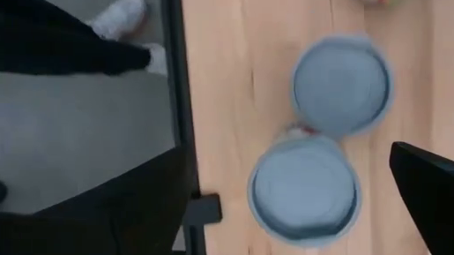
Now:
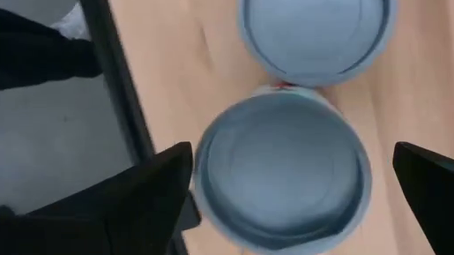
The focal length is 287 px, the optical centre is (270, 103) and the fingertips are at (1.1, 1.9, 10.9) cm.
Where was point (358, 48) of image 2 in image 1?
[365, 113]
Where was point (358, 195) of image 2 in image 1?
[350, 213]
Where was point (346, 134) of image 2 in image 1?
[349, 171]
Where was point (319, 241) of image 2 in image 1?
[324, 235]
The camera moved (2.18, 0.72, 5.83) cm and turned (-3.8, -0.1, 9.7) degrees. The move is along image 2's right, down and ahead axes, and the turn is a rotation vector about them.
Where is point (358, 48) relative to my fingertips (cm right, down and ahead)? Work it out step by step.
Same point in image 1: (365, 113)
Lens distortion: small
Without the rotation = (365, 113) rotated by (3.8, 0.1, -9.7) degrees = (364, 78)
Parallax in y = 78 - 48 = 30 px
Pixels from centre = 78 - 103 = -25 px
Depth = (focal length · move down - pixels from centre · move ahead) / parallax = (287 · 0.72 - (-25) · 5.83) / 30 = (206.64 - (-145.75)) / 30 = 352.39 / 30 = 11.7 cm
Right of the camera = (x - centre x) · depth / focal length = (358 - 270) · 11.7 / 287 = 3.6 cm
Down from the camera = (y - centre y) · depth / focal length = (48 - 103) · 11.7 / 287 = -2.2 cm
From the fingertips = (right, down, depth) - fingertips = (3.6, -2.2, 11.7) - (1.1, 1.9, 10.9) = (2.5, -4.1, 0.8) cm
Between the fingers? no
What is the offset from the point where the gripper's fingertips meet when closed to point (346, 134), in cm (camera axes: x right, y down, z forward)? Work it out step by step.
Same point in image 1: (349, 171)
Lens distortion: small, but the parallax is too slight for a reliable depth
Depth ≈ 9.7 cm
Right of the camera = (x - centre x) · depth / focal length = (346 - 270) · 9.7 / 287 = 2.6 cm
Down from the camera = (y - centre y) · depth / focal length = (134 - 103) · 9.7 / 287 = 1.0 cm
From the fingertips = (right, down, depth) - fingertips = (2.6, 1.0, 9.7) - (1.1, 1.9, 10.9) = (1.5, -0.9, -1.2) cm
Between the fingers? maybe
